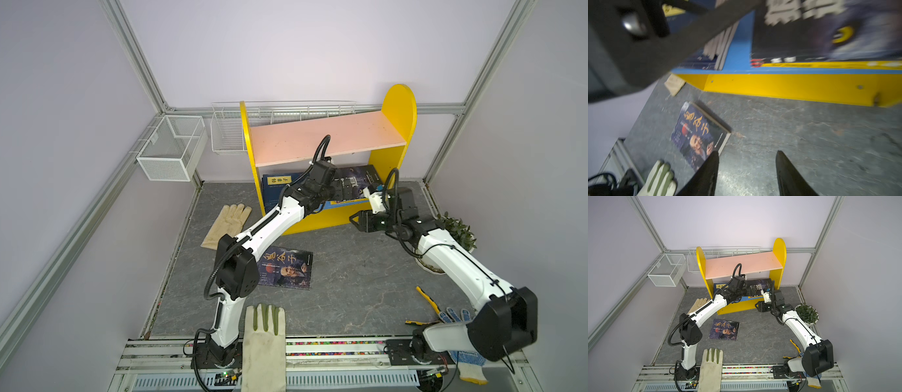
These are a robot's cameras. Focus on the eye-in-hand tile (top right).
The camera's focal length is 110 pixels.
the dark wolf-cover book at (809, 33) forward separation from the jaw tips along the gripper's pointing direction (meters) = 0.09
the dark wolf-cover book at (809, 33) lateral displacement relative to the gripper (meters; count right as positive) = 0.08
